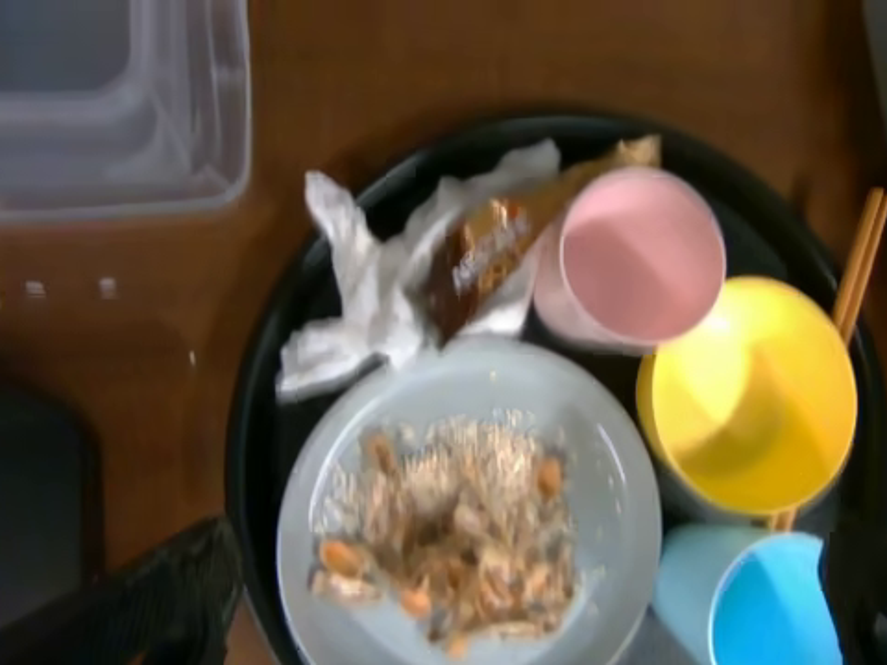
* **the napkin at 357,279 left or right of hand:** Left
* **axial distance tip to the napkin at 357,279:** 7 in
